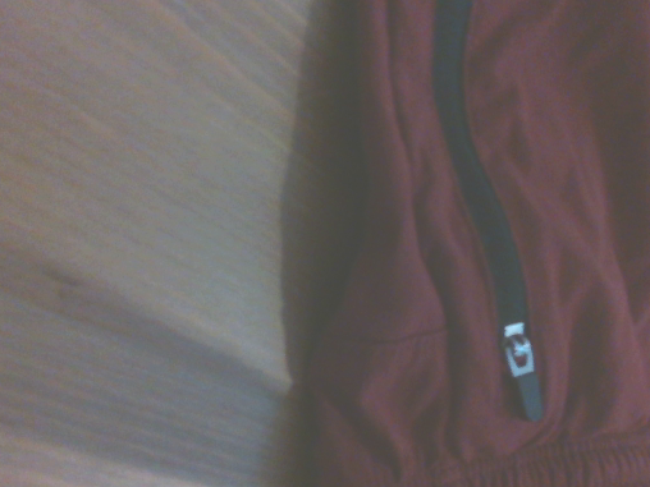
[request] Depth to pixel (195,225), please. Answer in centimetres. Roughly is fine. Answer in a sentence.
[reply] Looking through the camera, pixel (195,225) is about 14 centimetres away.
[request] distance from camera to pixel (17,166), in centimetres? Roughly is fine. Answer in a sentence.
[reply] In camera coordinates, pixel (17,166) has a depth of 12 centimetres.
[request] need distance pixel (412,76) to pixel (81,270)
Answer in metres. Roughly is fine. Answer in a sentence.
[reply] Pixel (412,76) and pixel (81,270) are 0.08 metres apart.
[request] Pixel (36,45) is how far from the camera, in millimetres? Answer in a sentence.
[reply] The distance from the camera to pixel (36,45) is 120 millimetres.
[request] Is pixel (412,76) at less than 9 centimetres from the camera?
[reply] no
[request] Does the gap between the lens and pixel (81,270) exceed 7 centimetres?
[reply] yes
